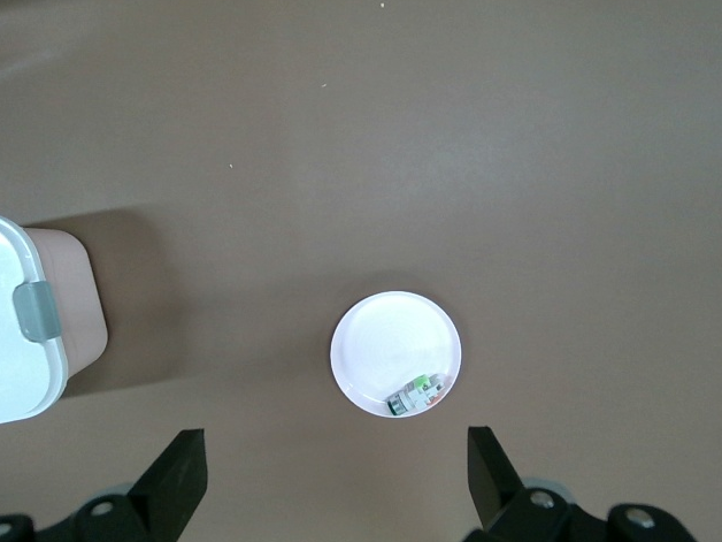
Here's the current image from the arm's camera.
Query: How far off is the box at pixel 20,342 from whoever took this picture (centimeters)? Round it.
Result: Around 49 cm
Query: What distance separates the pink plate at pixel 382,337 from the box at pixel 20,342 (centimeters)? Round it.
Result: Around 44 cm
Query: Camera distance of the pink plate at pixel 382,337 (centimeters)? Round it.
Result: Around 64 cm
